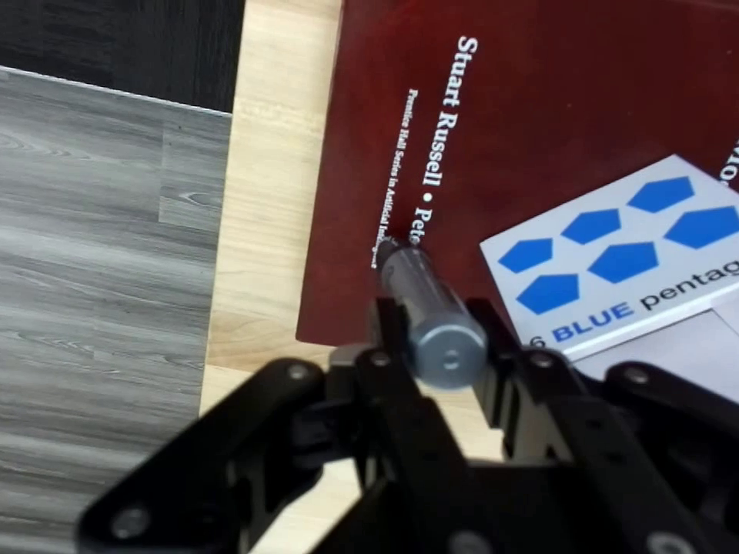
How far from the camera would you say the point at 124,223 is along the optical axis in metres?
1.234

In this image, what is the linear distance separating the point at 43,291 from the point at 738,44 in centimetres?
143.6

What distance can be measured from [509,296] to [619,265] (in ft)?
0.133

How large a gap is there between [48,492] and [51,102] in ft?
3.994

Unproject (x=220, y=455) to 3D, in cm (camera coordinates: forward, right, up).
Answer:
(9.3, -2.5, -3.0)

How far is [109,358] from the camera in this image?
4.654ft

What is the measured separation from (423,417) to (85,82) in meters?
1.210

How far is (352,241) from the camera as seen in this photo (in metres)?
0.272

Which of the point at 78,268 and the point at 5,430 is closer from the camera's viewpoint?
the point at 78,268

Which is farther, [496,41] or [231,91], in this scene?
[231,91]

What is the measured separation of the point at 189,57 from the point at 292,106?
920mm

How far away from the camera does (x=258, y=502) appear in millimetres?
102

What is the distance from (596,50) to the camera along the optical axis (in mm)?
233

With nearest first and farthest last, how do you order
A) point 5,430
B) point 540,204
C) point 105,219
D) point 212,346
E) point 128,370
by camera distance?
point 540,204, point 212,346, point 105,219, point 128,370, point 5,430

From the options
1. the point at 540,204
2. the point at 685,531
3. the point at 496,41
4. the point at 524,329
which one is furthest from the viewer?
the point at 540,204

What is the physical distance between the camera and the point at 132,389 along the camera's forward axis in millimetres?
1473

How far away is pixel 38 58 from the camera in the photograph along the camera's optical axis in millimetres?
1059

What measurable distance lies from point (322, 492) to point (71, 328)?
3.933ft

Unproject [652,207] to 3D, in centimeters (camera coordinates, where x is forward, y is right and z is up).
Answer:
(23.2, 11.1, 2.8)

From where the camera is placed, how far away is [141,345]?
1.402 metres

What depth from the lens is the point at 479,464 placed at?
0.099 meters

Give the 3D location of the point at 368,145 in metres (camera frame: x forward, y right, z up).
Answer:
(0.249, -0.001, 0.058)

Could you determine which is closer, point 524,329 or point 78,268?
point 524,329
